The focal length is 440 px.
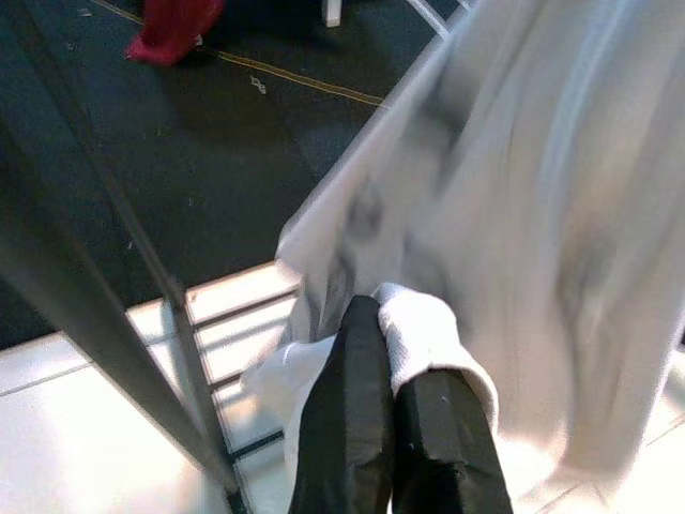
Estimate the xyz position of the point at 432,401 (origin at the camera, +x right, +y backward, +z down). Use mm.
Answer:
(12, -63, 21)

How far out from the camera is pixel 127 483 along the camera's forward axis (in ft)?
2.206

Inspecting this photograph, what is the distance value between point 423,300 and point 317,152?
0.993 meters

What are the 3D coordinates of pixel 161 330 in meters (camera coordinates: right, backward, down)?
(-0.327, -0.737, 0.126)

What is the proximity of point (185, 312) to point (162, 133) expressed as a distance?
462 millimetres

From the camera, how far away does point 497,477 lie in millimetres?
60

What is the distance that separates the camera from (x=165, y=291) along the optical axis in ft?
2.304

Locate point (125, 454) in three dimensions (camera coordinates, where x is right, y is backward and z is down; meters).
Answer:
(-0.364, -0.691, 0.317)

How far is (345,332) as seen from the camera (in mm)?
79

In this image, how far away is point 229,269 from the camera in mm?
851

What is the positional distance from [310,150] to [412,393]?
1016mm

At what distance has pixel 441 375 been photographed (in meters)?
0.068

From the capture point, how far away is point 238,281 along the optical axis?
32.99 inches

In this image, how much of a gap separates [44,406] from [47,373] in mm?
53

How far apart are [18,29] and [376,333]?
1.539 ft

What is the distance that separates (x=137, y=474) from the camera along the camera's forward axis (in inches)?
26.81

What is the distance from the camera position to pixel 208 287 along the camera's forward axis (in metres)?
0.819
